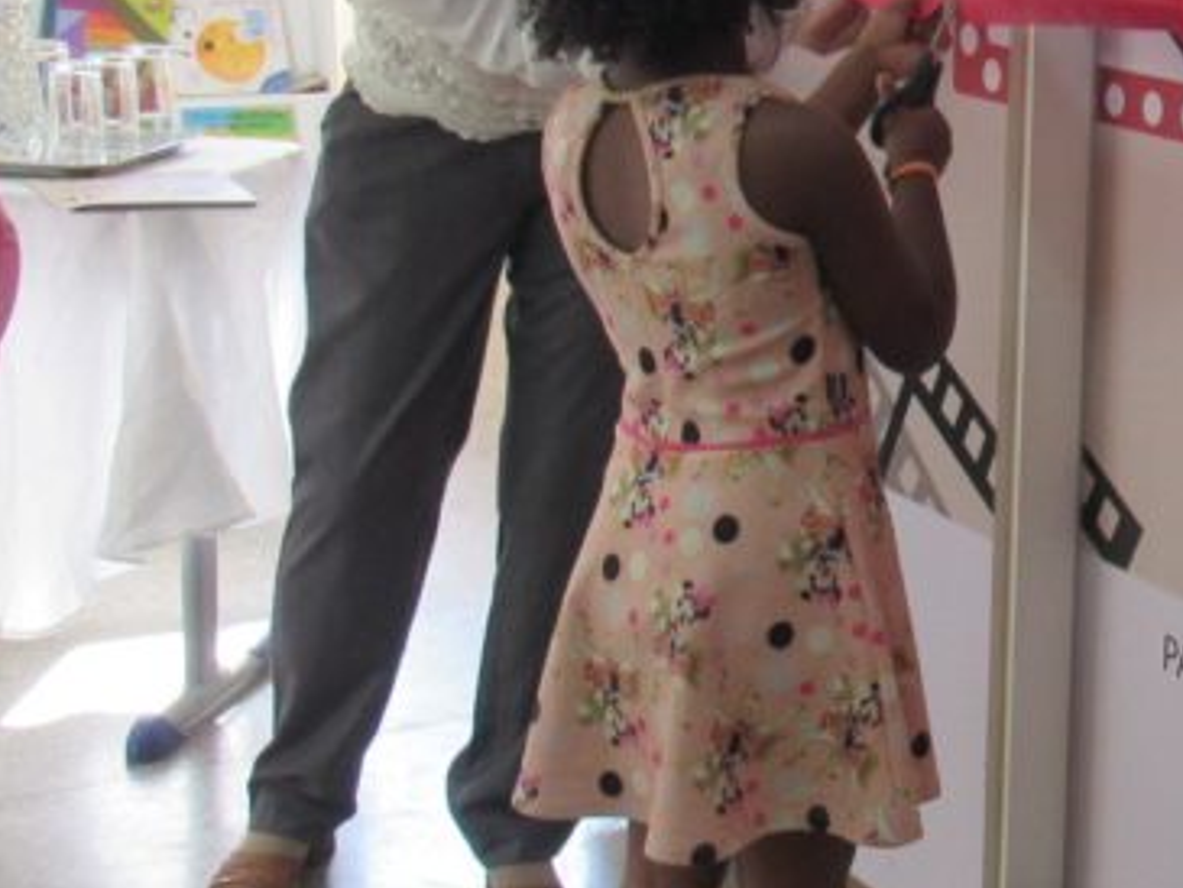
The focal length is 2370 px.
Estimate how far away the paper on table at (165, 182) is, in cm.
292.6
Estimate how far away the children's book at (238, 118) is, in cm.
466.8
